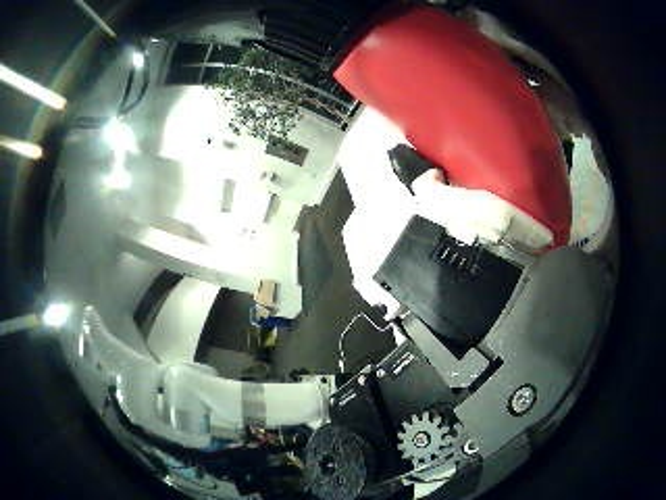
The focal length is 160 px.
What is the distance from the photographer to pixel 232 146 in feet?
7.505

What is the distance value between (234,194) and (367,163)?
364.6 cm

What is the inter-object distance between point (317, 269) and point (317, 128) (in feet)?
8.003

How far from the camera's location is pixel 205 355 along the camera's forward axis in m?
3.223

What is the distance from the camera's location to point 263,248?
11.232 ft

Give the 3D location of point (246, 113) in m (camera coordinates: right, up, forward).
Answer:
(-0.902, 1.433, 1.241)

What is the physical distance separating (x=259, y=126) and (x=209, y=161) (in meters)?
1.850

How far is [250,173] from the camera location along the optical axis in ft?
8.936

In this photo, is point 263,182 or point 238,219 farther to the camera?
point 238,219

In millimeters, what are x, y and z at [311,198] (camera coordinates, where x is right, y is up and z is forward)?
(-408, 1016, 3302)

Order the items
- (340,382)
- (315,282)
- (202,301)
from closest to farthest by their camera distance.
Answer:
(340,382)
(315,282)
(202,301)

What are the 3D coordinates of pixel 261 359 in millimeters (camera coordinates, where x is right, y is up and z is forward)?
(-2029, -3331, 3783)

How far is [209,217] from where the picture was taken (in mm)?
3370

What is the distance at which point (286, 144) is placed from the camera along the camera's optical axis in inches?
96.96

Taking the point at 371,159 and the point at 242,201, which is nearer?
the point at 371,159

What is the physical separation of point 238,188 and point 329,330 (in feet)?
10.991

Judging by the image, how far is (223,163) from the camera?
2.460 meters

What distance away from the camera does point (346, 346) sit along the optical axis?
1288mm

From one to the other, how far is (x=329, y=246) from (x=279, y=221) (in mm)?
2282

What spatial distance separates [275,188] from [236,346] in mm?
4617

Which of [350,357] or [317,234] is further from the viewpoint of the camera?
[317,234]

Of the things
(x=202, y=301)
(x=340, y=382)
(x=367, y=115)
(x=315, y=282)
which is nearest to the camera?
(x=340, y=382)

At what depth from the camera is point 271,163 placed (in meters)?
2.654
